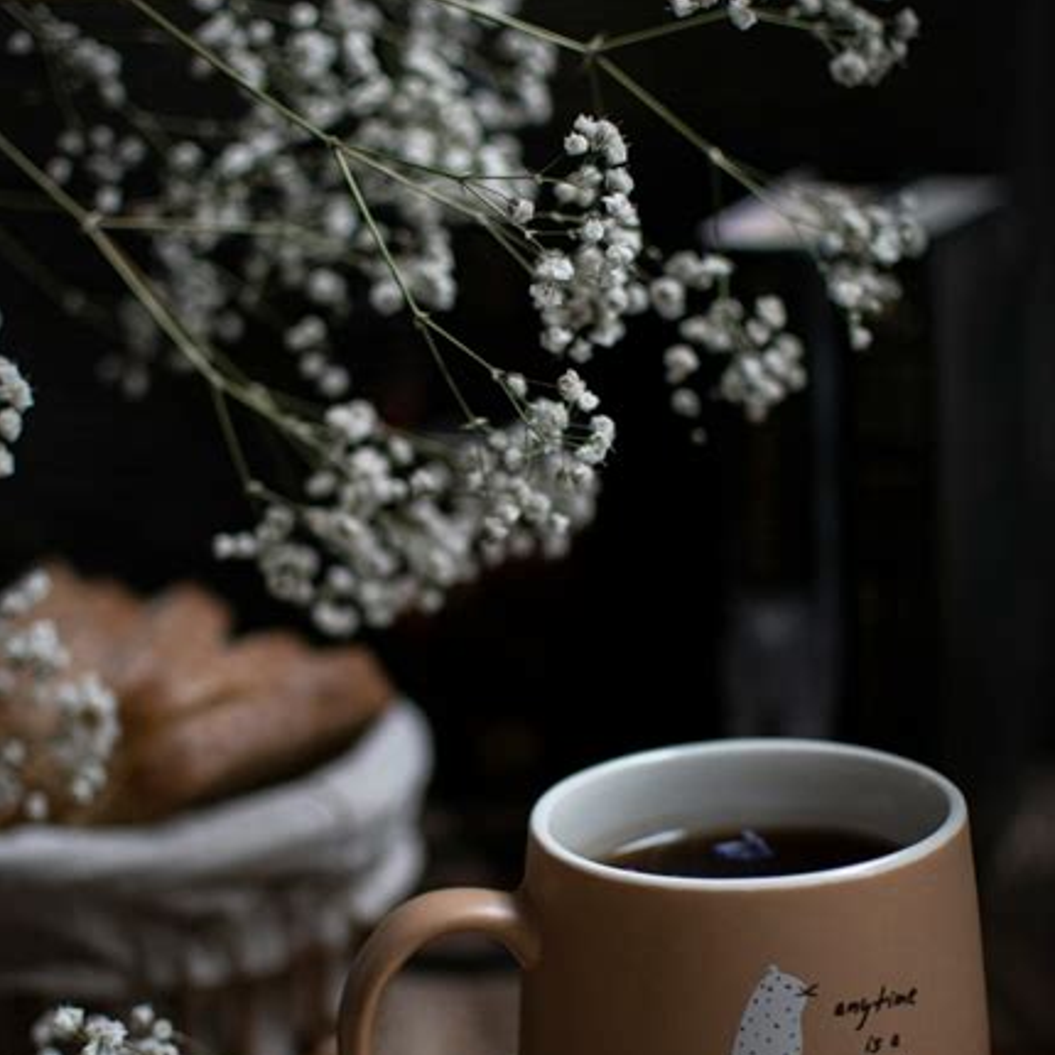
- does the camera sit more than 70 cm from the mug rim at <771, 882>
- no
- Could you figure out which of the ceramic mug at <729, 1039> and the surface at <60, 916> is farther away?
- the surface at <60, 916>
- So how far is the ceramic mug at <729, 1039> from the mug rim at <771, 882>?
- about 3.0 cm
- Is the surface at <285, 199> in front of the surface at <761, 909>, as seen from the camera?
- no
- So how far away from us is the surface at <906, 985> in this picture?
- about 56.6 cm
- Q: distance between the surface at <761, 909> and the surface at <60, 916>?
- about 31.3 cm
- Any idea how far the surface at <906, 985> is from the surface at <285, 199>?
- about 28.4 cm
